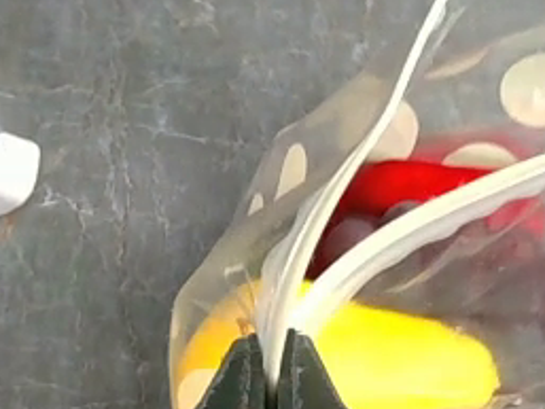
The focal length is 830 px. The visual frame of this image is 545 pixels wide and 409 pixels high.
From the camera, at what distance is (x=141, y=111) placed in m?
0.393

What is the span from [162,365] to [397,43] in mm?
201

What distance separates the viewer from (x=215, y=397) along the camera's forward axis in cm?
11.6

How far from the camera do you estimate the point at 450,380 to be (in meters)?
0.215

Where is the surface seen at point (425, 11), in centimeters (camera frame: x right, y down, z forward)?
(7.9, -10.0, 43.7)

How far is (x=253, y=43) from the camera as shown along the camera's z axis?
0.415 m

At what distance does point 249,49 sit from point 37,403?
0.195 m

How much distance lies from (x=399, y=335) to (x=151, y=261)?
17.9cm

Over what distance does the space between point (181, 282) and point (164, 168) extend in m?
0.055

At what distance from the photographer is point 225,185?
0.384 metres

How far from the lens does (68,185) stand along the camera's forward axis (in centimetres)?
37.4

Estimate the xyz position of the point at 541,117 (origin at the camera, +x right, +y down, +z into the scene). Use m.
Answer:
(0.075, -0.024, 0.233)

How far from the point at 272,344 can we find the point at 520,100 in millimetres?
127

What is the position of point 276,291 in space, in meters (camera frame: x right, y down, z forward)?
(0.001, 0.015, 0.141)

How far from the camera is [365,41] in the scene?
1.393 feet

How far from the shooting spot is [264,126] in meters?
0.398

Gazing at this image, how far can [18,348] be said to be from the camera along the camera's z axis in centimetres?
34.3
